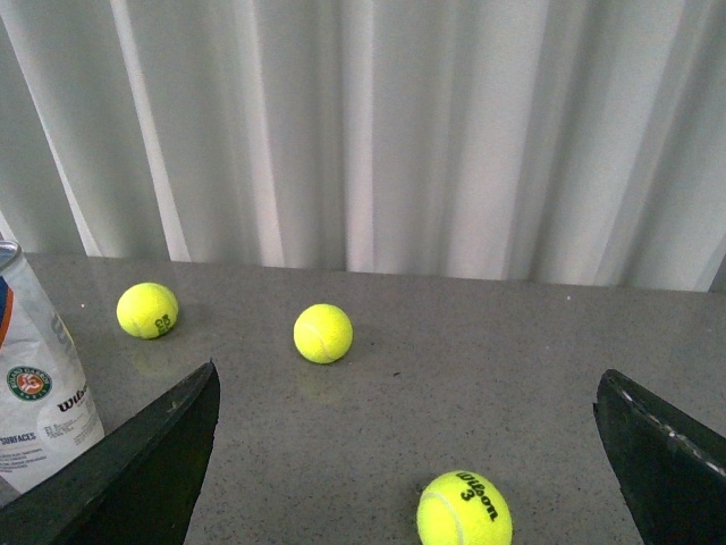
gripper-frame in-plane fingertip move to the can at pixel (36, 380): left: 228 millimeters, then down: 141 millimeters
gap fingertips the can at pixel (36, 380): 307 millimeters
